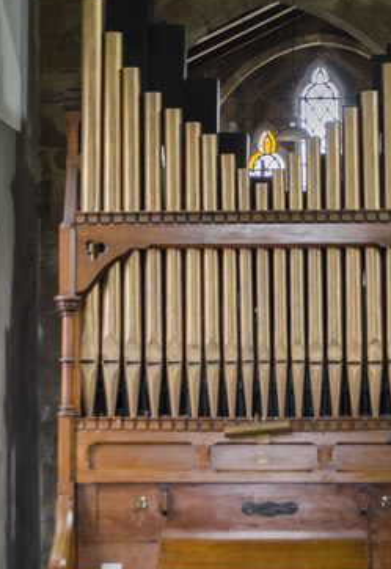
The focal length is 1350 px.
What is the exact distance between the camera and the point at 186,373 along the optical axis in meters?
6.39

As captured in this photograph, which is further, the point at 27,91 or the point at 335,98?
the point at 335,98

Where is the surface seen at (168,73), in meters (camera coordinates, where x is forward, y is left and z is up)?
(6.68, 0.13, 1.05)

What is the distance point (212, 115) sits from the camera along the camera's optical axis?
666 cm

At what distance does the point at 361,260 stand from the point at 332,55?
456 inches

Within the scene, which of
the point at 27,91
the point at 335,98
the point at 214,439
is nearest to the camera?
the point at 214,439

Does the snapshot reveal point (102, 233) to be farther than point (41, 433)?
No

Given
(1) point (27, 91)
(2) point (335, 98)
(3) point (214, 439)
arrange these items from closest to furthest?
(3) point (214, 439)
(1) point (27, 91)
(2) point (335, 98)

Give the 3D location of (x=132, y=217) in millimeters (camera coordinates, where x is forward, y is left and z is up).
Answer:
(6274, 292, 310)

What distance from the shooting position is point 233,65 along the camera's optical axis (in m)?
16.2

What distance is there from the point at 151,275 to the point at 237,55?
33.6 feet

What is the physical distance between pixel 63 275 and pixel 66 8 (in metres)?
2.62

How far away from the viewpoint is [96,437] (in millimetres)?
6232

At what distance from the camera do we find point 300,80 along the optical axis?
17.6 meters

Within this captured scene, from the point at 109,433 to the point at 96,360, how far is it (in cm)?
35

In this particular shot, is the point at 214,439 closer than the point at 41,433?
Yes

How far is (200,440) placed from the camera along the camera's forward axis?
6.24 meters

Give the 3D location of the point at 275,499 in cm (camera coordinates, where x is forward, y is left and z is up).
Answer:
(628, -37, -99)

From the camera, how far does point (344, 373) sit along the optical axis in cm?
639

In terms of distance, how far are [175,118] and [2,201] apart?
1.24 meters

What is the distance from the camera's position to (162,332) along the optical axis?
251 inches

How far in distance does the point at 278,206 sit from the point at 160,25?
3.76 ft

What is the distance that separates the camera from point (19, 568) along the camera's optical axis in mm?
7565
